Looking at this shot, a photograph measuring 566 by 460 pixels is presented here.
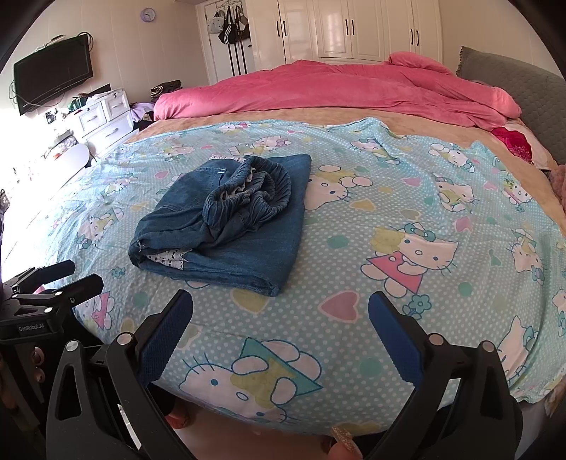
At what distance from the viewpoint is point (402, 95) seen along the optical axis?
62.0cm

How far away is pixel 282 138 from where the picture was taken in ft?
1.432

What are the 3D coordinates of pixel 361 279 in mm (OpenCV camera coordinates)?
(70, 40, 176)

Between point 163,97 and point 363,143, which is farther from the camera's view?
point 163,97

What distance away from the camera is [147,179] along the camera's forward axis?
1.301ft

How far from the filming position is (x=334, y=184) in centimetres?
29.7

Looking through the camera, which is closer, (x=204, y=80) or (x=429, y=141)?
(x=429, y=141)

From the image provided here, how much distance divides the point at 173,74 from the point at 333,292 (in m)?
3.114

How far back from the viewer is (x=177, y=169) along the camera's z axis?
1.331 feet

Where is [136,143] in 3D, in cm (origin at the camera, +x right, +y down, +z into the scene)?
(-55.5, -34.2, 64.4)

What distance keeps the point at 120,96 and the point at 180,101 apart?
1.057 m

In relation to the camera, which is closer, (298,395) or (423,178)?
(298,395)

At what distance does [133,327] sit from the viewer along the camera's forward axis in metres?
0.172

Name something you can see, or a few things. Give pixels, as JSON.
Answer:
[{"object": "wall TV", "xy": [53, 71]}]

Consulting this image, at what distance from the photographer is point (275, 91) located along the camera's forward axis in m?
0.665

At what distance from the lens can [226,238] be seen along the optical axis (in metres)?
0.208

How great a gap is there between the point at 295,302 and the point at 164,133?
0.742m

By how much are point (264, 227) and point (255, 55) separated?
283.6cm
